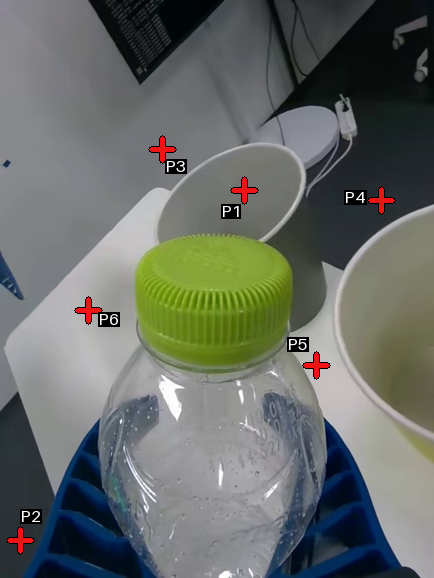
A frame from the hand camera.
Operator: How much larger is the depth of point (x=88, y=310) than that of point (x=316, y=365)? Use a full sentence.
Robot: Seen from the camera, point (x=88, y=310) lies further off than point (x=316, y=365) by about 0.33 m.
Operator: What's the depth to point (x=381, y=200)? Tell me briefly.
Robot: Point (x=381, y=200) appears at a camera distance of 1.54 m.
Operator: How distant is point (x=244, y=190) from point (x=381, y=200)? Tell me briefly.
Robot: The Euclidean distance from point (x=381, y=200) to point (x=244, y=190) measures 1.24 m.
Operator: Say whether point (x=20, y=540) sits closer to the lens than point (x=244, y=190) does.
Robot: no
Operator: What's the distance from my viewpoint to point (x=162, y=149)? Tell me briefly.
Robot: The depth at point (x=162, y=149) is 1.87 m.
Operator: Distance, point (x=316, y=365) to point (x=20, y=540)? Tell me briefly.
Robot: distance from point (x=316, y=365) to point (x=20, y=540) is roughly 1.61 m
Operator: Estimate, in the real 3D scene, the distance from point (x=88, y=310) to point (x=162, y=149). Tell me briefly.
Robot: Between point (x=88, y=310) and point (x=162, y=149), the distance is 1.30 m.
